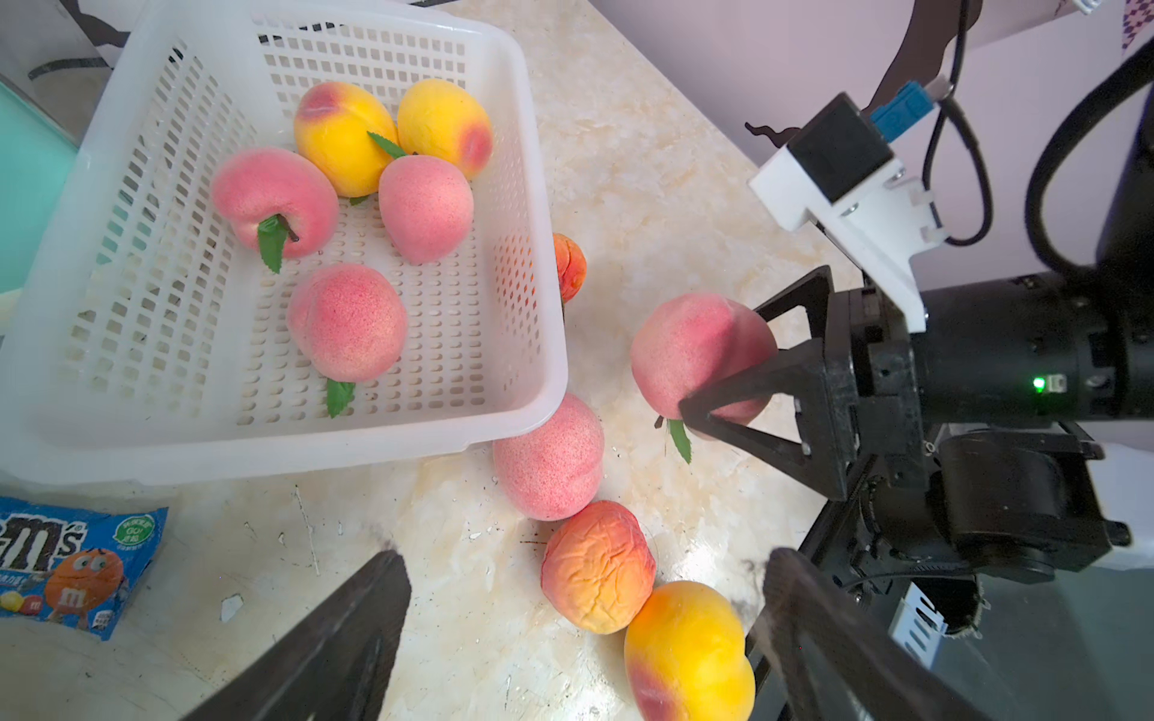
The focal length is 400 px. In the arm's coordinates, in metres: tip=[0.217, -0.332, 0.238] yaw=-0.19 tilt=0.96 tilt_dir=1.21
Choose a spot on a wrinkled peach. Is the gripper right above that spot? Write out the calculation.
Wrinkled peach: pixel (597, 565)
Spot straight below the gripper: (505, 570)
Error right in the image ~ 0.050 m
Error up in the image ~ 0.003 m
Image right, in the arm's axes = (cos(yaw), sin(yaw)) = (cos(-0.19), sin(-0.19)) = (0.982, -0.189)
Image up, in the arm's axes = (-sin(yaw), cos(yaw)) = (0.189, 0.982)
Move = error right * image right + error up * image up = 0.050 * (0.982, -0.189) + 0.003 * (0.189, 0.982) = (0.050, -0.007) m
Goal = tip + move = (0.217, -0.332) + (0.050, -0.007) = (0.267, -0.339) m
Distance to move = sqrt(0.050**2 + (-0.007)**2) = 0.050 m
Lined up (within 0.02 m)? 0.050 >= 0.02, so no
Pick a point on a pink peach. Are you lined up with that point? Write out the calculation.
Pink peach: pixel (692, 343)
Spot straight below the gripper: (505, 570)
Error right in the image ~ 0.079 m
Error up in the image ~ 0.103 m
Image right, in the arm's axes = (cos(yaw), sin(yaw)) = (cos(-0.19), sin(-0.19)) = (0.982, -0.189)
Image up, in the arm's axes = (-sin(yaw), cos(yaw)) = (0.189, 0.982)
Move = error right * image right + error up * image up = 0.079 * (0.982, -0.189) + 0.103 * (0.189, 0.982) = (0.097, 0.086) m
Goal = tip + move = (0.217, -0.332) + (0.097, 0.086) = (0.314, -0.246) m
Distance to move = sqrt(0.097**2 + 0.086**2) = 0.130 m
Lined up (within 0.02 m)? 0.130 >= 0.02, so no
